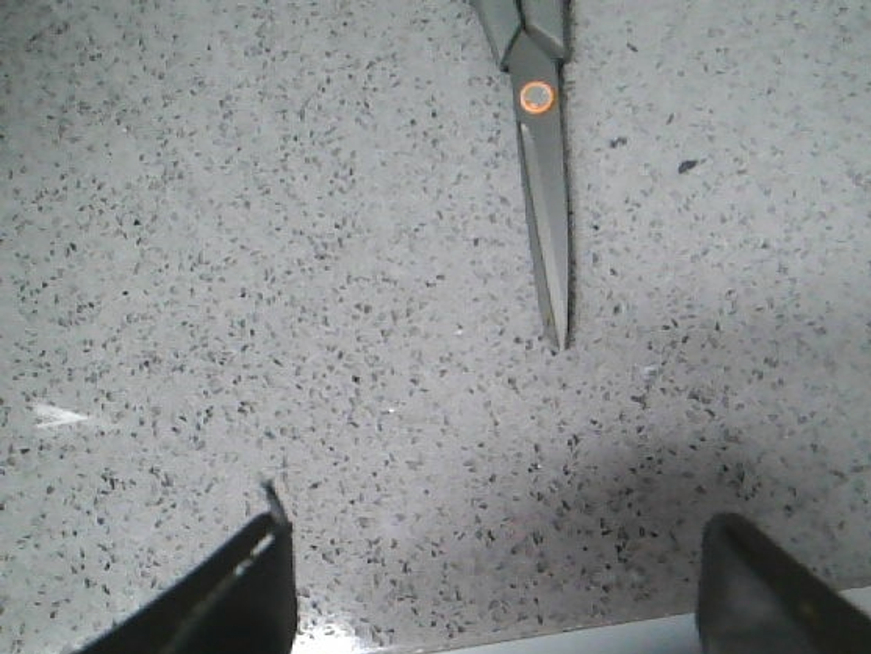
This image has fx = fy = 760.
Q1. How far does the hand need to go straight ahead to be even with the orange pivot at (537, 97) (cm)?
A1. 16.1 cm

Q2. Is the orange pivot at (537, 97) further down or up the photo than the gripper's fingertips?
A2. Up

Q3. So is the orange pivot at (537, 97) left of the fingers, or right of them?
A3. Right

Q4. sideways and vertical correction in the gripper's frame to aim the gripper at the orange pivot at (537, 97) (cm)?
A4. 1.2 cm right and 6.3 cm up

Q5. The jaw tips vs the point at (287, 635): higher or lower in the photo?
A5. Higher

